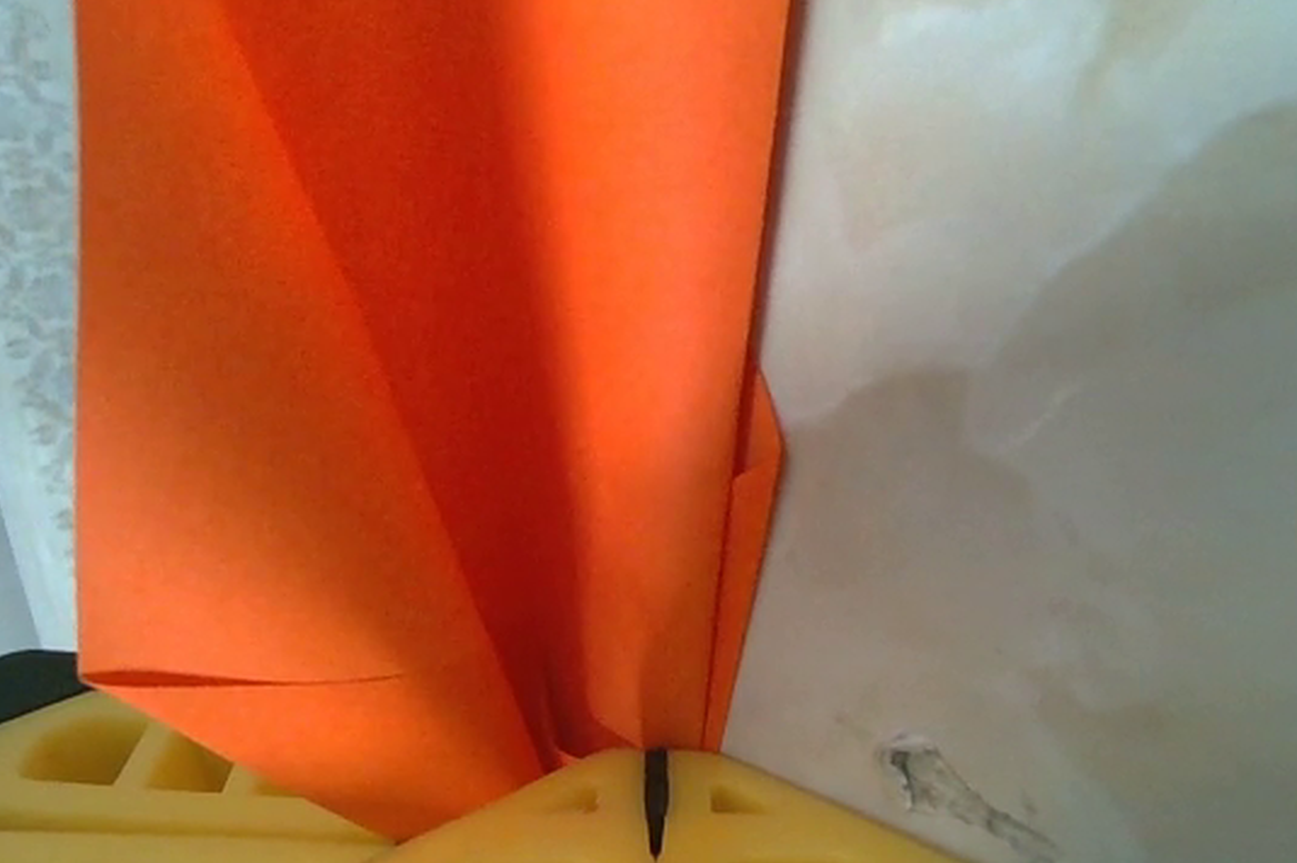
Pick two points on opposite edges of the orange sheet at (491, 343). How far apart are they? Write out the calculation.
True size ~ 5.0 cm
Edge pixels: (81, 343), (747, 343)
Apparent size = 747 - 81 = 666 px
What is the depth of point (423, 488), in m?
0.081
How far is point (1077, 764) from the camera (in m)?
0.060
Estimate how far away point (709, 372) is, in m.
0.071
